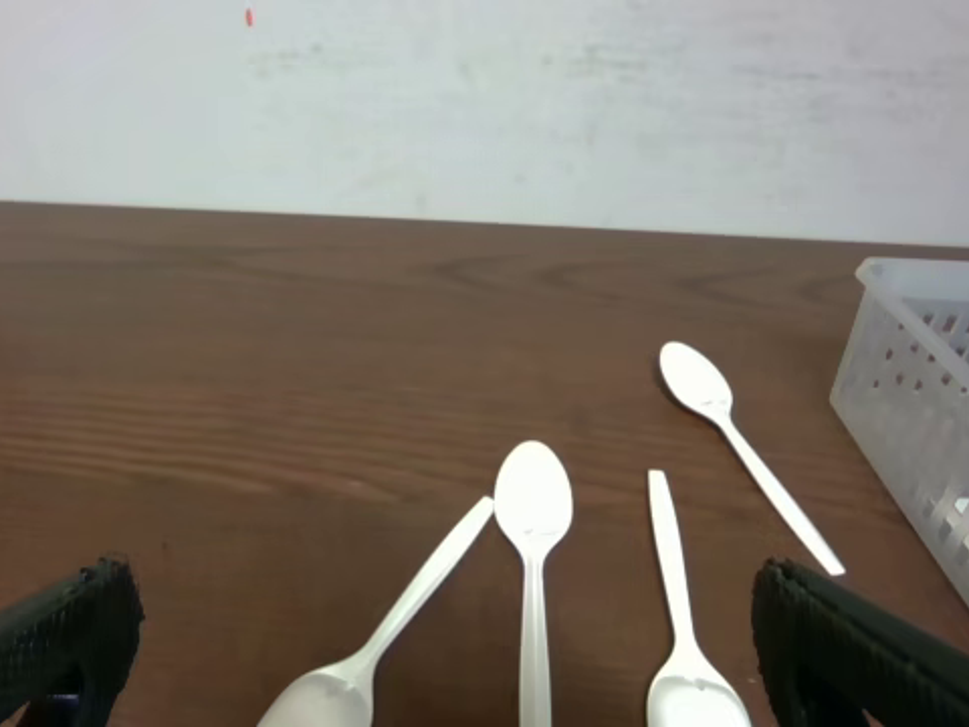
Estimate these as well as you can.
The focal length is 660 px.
[request] Is the grey container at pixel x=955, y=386 on the left or right of the gripper as seen in the photo? Answer in a sentence.
[reply] The grey container is positioned to the gripper's right.
[request] Distance and direction, both horizontal and vertical, from the gripper's aim to the white spoon at pixel x=691, y=697? Answer in a sentence.
[reply] For a straight-on approach to the white spoon at pixel x=691, y=697, shift the end effector 92 mm right and 140 mm down.
[request] What is the distance between the camera and the grey container? Answer in a sentence.
[reply] The distance between the lens and the grey container is 278 mm.
[request] In gripper-forward terms, how far away is the white spoon at pixel x=691, y=697 from the tips? Answer in a sentence.
[reply] The along-axis distance from the fingertips to the white spoon at pixel x=691, y=697 works out to 88 mm.
